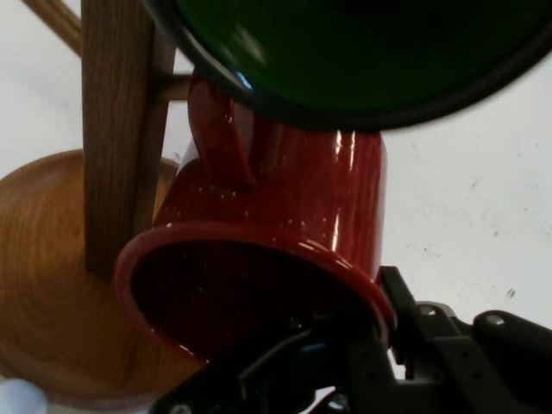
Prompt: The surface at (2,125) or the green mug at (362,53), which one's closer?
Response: green mug at (362,53)

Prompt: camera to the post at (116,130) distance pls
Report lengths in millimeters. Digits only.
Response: 176

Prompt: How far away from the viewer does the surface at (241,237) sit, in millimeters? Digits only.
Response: 133

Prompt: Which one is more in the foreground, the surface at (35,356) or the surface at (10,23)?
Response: surface at (35,356)

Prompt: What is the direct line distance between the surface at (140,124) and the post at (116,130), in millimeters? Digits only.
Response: 11

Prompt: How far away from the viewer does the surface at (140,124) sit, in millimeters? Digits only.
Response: 171

